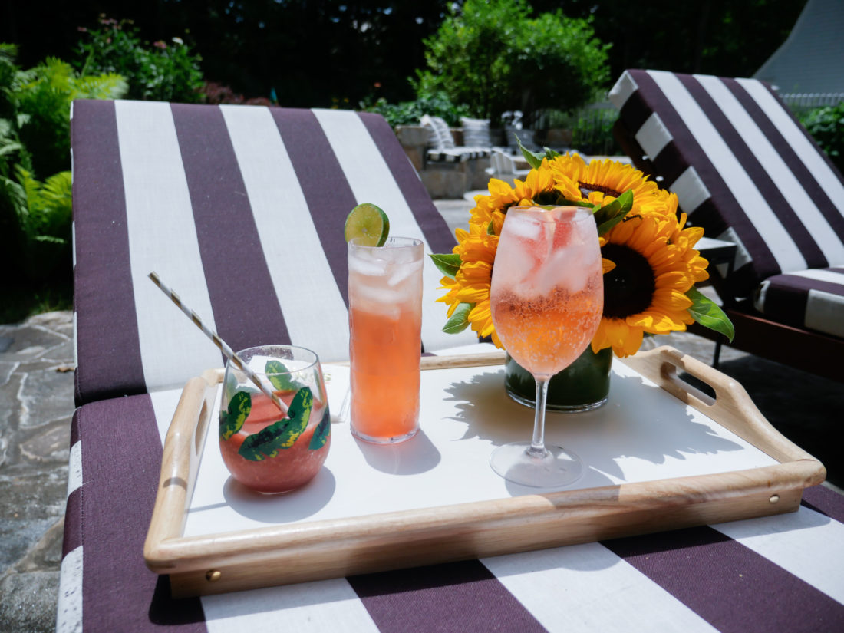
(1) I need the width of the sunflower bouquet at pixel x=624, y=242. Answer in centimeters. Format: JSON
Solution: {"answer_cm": 23.5}
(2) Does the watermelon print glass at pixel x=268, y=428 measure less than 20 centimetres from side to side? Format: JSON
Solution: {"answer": true}
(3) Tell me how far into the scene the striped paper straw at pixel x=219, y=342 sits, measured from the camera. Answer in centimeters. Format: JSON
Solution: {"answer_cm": 57.2}
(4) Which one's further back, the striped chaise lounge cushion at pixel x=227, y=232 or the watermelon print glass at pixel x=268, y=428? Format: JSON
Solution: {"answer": "striped chaise lounge cushion"}
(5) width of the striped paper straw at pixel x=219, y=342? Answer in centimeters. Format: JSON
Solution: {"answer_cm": 0.5}
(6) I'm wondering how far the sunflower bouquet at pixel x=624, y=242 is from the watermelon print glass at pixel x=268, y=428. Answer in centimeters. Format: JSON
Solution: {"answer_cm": 36.8}
